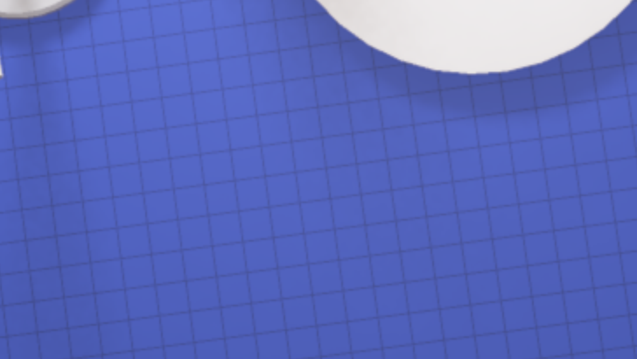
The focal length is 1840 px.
The z-distance from the camera to pixel (x=539, y=58) is 46.6 inches.
Pixel (x=195, y=77) and pixel (x=216, y=207) sit about 3.4 inches from each other.
The distance from pixel (x=539, y=58) to pixel (x=366, y=37) is 4.4 inches.
